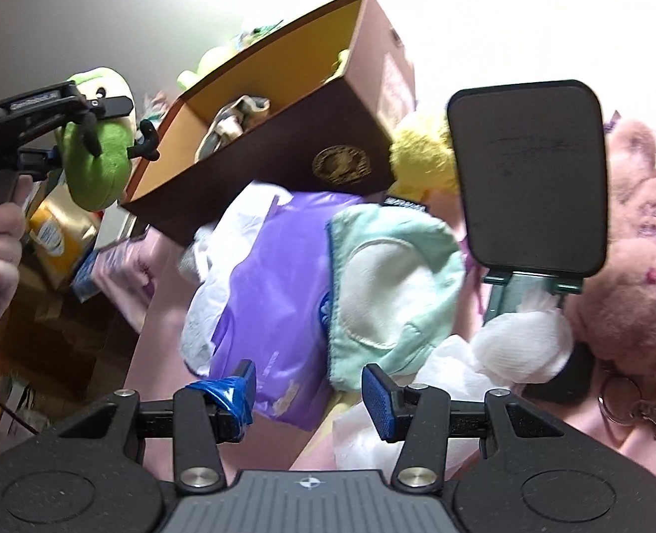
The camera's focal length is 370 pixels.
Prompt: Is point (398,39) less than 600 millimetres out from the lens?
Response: yes

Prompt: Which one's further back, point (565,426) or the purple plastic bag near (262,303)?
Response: In this photo, of point (565,426) and the purple plastic bag near (262,303), the more distant one is the purple plastic bag near (262,303).

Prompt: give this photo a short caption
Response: gripper over a cluttered pink table

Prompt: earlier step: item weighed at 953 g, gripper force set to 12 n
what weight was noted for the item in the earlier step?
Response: 953 g

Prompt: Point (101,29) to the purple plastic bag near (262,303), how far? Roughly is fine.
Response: The straight-line distance between point (101,29) and the purple plastic bag near (262,303) is 912 millimetres.

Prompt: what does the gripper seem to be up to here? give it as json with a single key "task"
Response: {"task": "handling or tidying small items on a cluttered pink surface"}

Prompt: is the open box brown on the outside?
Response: yes, the outside of the box is dark brown.

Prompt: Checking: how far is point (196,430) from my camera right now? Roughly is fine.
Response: The range from the camera to point (196,430) is 69 millimetres.

